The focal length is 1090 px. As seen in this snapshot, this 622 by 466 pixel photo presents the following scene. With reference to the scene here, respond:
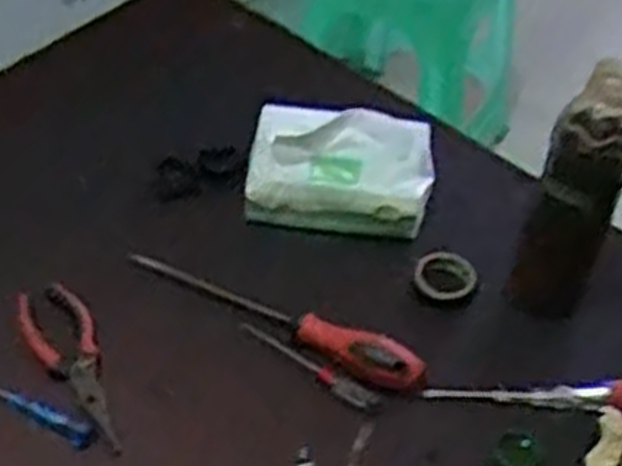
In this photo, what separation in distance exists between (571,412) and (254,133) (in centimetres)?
33.9

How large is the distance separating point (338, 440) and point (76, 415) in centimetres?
18.5

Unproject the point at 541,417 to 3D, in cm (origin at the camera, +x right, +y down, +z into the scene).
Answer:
(16.5, 13.2, 77.9)

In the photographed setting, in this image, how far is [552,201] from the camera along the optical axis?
78.0 centimetres

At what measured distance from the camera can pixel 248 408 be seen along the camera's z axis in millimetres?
788

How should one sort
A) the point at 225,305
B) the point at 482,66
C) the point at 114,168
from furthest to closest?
the point at 482,66 > the point at 114,168 > the point at 225,305

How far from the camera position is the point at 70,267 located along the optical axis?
88.4 centimetres

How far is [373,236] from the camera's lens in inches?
35.22

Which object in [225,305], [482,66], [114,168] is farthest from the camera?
[482,66]

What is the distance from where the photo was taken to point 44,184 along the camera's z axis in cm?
94.8

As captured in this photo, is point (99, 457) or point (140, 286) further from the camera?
point (140, 286)

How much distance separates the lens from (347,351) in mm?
789

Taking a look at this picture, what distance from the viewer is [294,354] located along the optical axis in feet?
2.628

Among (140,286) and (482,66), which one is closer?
(140,286)

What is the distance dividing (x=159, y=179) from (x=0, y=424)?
262mm

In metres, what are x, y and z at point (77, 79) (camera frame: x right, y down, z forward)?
(-0.203, -0.133, 0.954)

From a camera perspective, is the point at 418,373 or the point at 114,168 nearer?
the point at 418,373

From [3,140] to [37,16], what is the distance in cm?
64.1

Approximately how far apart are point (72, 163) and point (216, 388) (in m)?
0.265

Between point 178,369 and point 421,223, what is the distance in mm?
229

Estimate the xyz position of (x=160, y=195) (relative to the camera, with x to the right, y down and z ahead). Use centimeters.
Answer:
(-12.7, -3.1, 92.4)

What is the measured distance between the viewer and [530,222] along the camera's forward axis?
80.7cm

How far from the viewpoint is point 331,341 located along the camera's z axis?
0.789 m
